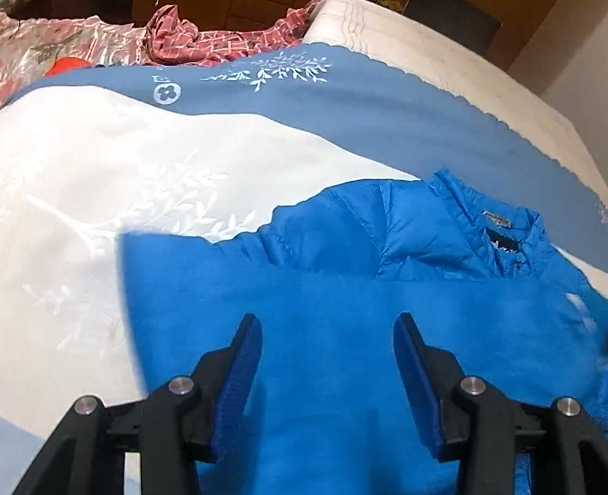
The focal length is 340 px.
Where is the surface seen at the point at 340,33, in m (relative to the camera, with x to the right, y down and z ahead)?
(0.063, -0.410, 0.546)

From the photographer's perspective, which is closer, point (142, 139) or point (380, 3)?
point (142, 139)

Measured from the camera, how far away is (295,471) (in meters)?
0.14

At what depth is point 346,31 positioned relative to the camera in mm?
563

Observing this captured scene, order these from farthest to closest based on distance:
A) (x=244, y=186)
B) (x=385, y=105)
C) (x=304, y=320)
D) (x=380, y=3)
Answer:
(x=380, y=3) → (x=385, y=105) → (x=244, y=186) → (x=304, y=320)

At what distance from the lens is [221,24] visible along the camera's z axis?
1638 millimetres

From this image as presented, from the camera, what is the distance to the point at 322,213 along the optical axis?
10.34 inches

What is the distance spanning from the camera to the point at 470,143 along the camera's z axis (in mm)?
459

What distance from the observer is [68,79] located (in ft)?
1.02

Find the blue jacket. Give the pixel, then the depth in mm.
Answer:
(382, 347), 207 mm

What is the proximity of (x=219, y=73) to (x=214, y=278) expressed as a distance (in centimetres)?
30.1

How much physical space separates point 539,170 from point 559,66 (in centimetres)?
196.3

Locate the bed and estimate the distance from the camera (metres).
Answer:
[54, 221], 0.220 metres

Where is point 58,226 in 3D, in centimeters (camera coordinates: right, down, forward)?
(-20.2, -1.6, 21.9)

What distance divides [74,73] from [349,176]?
388 mm

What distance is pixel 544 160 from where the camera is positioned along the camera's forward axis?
55.9 cm

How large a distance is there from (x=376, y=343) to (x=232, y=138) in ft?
0.76

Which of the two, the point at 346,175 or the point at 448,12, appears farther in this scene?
the point at 448,12

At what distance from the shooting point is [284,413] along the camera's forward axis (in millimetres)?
166
